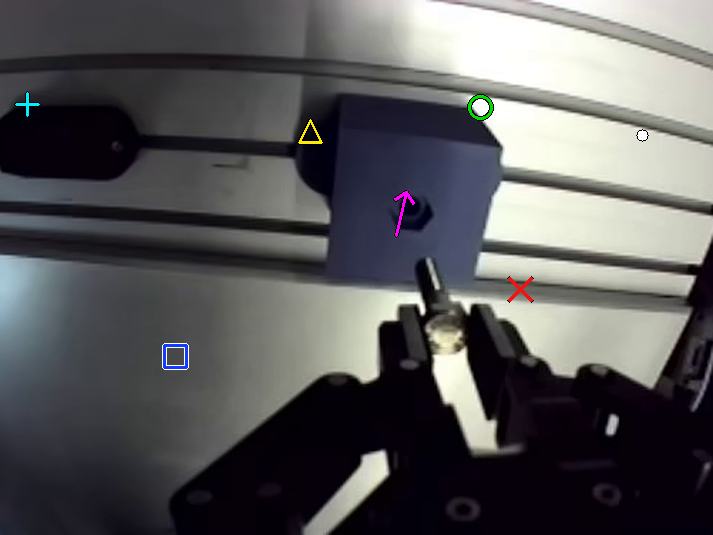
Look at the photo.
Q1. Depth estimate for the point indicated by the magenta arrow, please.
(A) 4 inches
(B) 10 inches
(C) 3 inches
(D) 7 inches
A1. (B)

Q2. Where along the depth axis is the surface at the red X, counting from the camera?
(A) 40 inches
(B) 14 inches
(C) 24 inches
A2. (B)

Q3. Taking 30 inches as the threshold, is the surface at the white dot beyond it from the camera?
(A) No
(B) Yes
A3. (A)

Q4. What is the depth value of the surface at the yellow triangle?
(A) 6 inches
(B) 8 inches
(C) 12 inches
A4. (C)

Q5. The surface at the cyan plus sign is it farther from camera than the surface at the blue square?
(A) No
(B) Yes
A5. (A)

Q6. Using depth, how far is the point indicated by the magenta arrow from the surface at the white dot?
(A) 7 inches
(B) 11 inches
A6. (A)

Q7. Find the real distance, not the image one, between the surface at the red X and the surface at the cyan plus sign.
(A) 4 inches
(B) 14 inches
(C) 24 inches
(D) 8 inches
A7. (B)

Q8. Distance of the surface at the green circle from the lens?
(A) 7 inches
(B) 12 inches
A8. (B)

